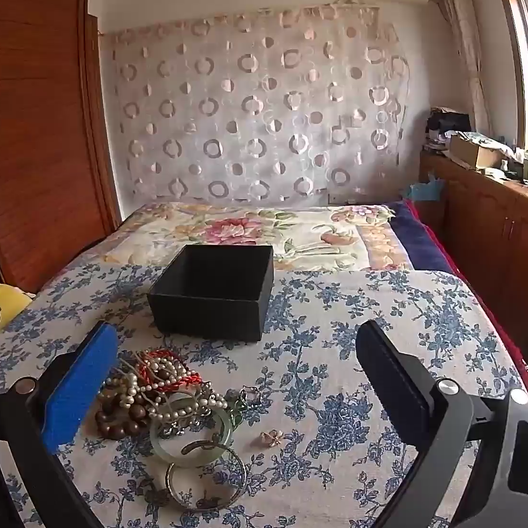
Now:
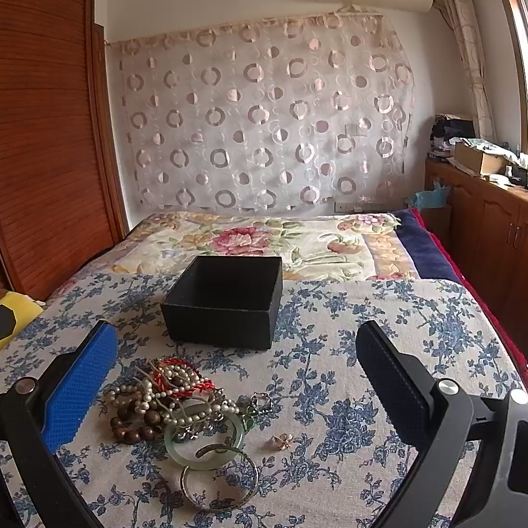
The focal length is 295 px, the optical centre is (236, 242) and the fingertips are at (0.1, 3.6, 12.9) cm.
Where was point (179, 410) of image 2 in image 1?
[165, 405]
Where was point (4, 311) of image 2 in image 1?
out of view
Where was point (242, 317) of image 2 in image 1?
[231, 307]
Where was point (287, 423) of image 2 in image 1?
[277, 418]
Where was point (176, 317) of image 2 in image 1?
[163, 308]
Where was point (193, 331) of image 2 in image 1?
[181, 322]
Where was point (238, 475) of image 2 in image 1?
[226, 473]
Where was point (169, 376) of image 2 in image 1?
[155, 369]
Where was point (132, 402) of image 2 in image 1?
[117, 395]
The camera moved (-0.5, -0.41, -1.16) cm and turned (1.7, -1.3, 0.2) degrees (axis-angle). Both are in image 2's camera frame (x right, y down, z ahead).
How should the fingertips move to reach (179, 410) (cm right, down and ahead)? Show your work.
Same point in image 1: (165, 405)
Lens distortion: too large to triangulate
Depth by eye ~ 23.8 cm
Right of the camera ~ -5.3 cm
Down from the camera ~ 15.6 cm
From the fingertips = (right, down, depth) - fingertips = (-5.3, 15.6, 23.8) - (0.1, 3.6, 12.9) = (-5.4, 12.0, 10.9) cm
Between the fingers? no
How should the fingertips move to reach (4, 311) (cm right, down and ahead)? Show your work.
Same point in image 1: out of view, so can't triangulate
Depth by eye ~ 12.5 cm
Right of the camera ~ -13.1 cm
Down from the camera ~ 3.9 cm
From the fingertips = (right, down, depth) - fingertips = (-13.1, 3.9, 12.5) - (0.1, 3.6, 12.9) = (-13.2, 0.3, -0.4) cm
Between the fingers? no
